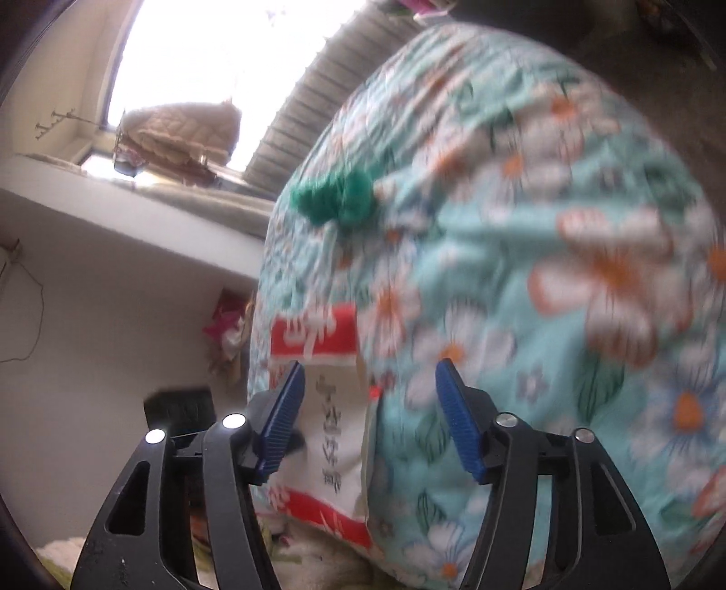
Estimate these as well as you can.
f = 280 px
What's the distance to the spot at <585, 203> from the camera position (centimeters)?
Around 10.9 cm.
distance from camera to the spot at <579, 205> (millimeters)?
Around 112 mm.
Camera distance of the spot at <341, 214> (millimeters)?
Around 281 mm.
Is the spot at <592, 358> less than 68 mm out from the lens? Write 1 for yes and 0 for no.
0
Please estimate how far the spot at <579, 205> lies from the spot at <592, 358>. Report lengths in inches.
Around 3.1 in.
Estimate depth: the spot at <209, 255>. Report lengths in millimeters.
Around 1220 mm.
